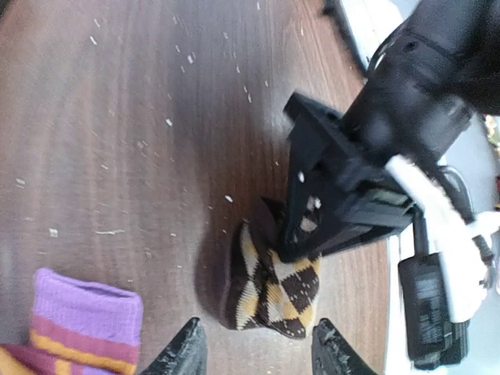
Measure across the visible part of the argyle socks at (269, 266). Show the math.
Real span: about 6.3 cm
Edge pixels: (230, 261), (317, 273)
Span in pixels = sqrt((317 - 230)^2 + (273 - 261)^2) = 88 px
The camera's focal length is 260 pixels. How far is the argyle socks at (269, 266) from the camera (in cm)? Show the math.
Depth = focal length * real span / span in pixels = 260 * 6.3 / 88 = 18.6 cm
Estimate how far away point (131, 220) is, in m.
0.166
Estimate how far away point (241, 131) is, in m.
0.202
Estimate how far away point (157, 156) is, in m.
0.178
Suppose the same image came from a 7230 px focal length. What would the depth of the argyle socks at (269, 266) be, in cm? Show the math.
Depth = focal length * real span / span in pixels = 7230 * 6.3 / 88 = 517.6 cm
